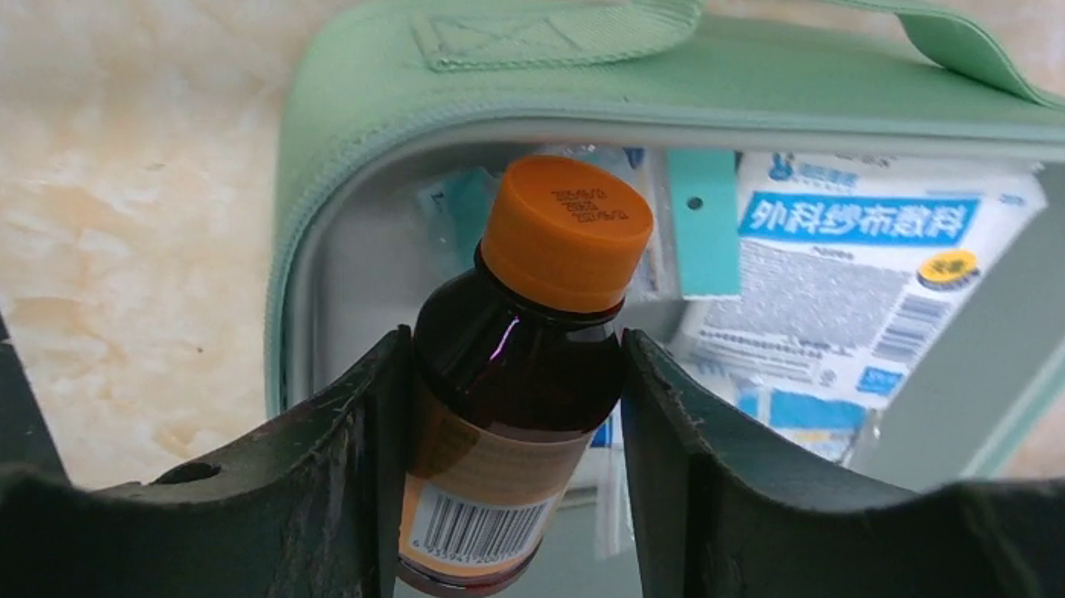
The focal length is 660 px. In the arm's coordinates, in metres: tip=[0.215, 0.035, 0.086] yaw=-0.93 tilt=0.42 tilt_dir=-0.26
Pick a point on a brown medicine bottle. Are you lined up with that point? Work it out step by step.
Brown medicine bottle: pixel (525, 344)
Going straight down, the gripper lands at: (520, 349)
Offset right in the image: about -0.005 m
Offset up in the image: about 0.021 m
Image right, in the arm's axes = (cos(yaw), sin(yaw)) = (cos(-0.93), sin(-0.93)) = (0.598, -0.802)
Image up, in the arm's axes = (-sin(yaw), cos(yaw)) = (0.802, 0.598)
Move = offset right * image right + offset up * image up = -0.005 * (0.598, -0.802) + 0.021 * (0.802, 0.598) = (0.014, 0.017) m
Goal = tip + move = (0.215, 0.035) + (0.014, 0.017) = (0.229, 0.052) m
Length of the move = sqrt(0.014^2 + 0.017^2) = 0.022 m
Lined up (within 0.02 m)? 0.022 >= 0.02, so no
